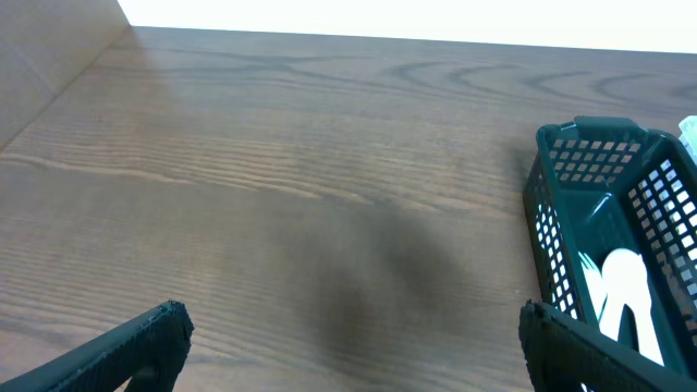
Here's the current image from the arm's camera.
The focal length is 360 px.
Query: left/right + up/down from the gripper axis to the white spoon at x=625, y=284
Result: 0.249 m to the right, then 0.139 m down
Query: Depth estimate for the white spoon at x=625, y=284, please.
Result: 0.318 m
